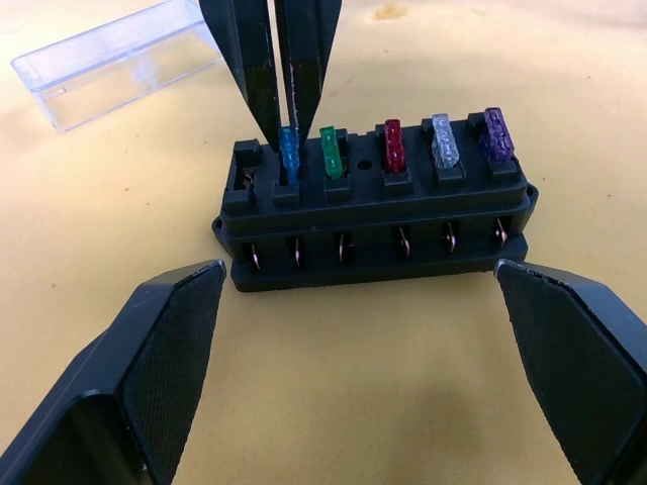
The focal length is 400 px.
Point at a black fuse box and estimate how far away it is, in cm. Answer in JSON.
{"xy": [375, 207], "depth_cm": 11.7}
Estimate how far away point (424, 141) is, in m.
0.130
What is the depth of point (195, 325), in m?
0.083
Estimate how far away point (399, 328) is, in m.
0.121
